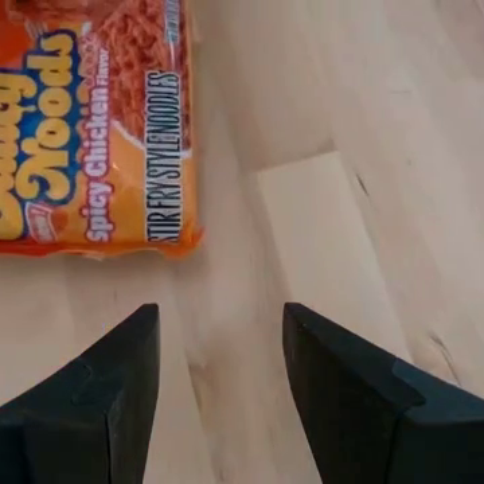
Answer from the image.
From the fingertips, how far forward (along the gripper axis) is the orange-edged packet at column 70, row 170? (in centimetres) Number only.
7.5
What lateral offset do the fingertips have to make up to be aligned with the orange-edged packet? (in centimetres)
5.6 to the left
